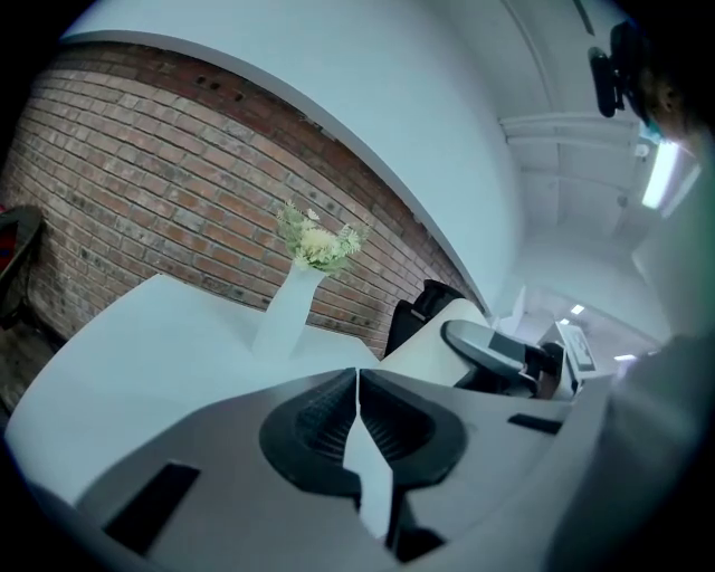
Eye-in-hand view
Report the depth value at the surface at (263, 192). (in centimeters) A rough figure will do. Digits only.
52
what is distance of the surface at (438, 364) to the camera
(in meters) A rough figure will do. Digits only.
0.13
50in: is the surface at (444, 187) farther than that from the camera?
No
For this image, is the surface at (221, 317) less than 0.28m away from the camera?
No
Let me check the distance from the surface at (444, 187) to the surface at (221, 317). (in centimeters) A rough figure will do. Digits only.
109
